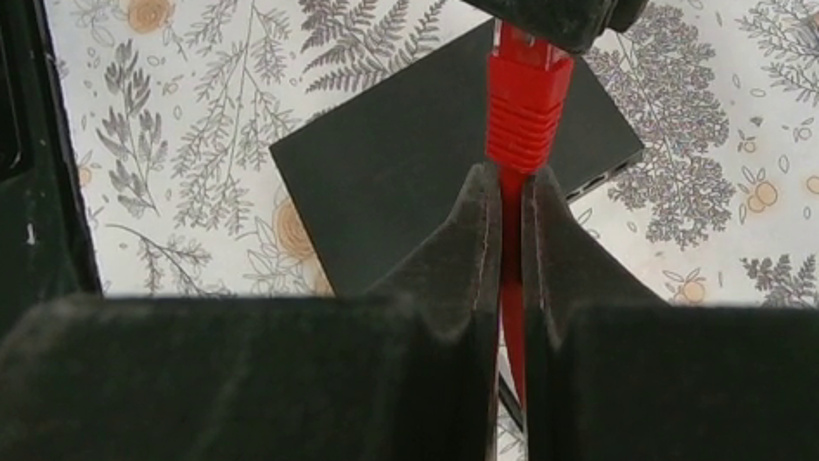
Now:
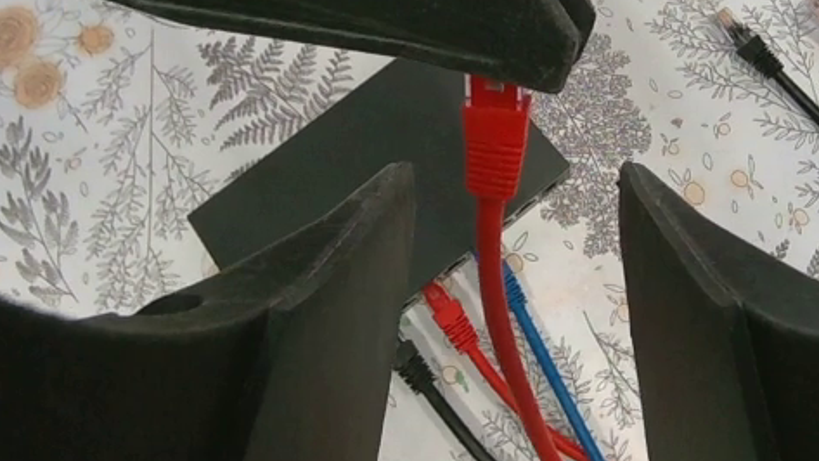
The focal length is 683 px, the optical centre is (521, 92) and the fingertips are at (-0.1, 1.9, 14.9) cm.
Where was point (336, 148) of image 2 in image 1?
[415, 102]
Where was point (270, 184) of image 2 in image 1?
[348, 130]
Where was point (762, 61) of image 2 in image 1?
out of view
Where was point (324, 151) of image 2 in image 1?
[402, 105]
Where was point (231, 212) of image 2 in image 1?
[309, 152]
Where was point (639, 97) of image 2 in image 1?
[721, 91]
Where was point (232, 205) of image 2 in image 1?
[311, 145]
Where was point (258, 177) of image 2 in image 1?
[337, 122]
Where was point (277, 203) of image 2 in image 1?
[354, 147]
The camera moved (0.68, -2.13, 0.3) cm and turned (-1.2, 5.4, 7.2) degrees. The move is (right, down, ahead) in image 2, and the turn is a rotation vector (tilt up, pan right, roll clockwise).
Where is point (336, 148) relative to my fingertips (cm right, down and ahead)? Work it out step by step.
In image 1: (415, 102)
Lens distortion: small
With the camera's turn undone = (415, 102) rotated by (1.2, -5.4, -7.2) degrees = (349, 105)
Parallax in y = 105 − 148 = -43 px
Pixels from centre = 105 − 92 = 13 px
Depth = (focal length × move down − pixels from centre × move ahead) ÷ parallax = (683 × (-2.13) − 13 × 0.3) ÷ (-43) = (-1454.79 − 3.9) ÷ (-43) = -1458.69 ÷ (-43) = 33.9 cm
Right of the camera = (x − centre x) × depth ÷ focal length = (336 − 521) × 33.9 ÷ 683 = -9.2 cm
Down from the camera = (y − centre y) × depth ÷ focal length = (148 − 92) × 33.9 ÷ 683 = 2.8 cm
Offset = (right, down, depth) − fingertips = (-9.2, 2.8, 33.9) − (-0.1, 1.9, 14.9) = (-9.1, 0.9, 19.0) cm
Between the fingers? no
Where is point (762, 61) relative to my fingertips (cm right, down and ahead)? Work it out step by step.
In image 1: out of view, so can't triangulate
Estimated depth ≈ 34.9 cm
Right of the camera = (x − centre x) × depth ÷ focal length = (762 − 521) × 34.9 ÷ 683 = 12.3 cm
Down from the camera = (y − centre y) × depth ÷ focal length = (61 − 92) × 34.9 ÷ 683 = -1.6 cm
Offset = (right, down, depth) − fingertips = (12.3, -1.6, 34.9) − (-0.1, 1.9, 14.9) = (12.4, -3.5, 20.0) cm
Between the fingers? no
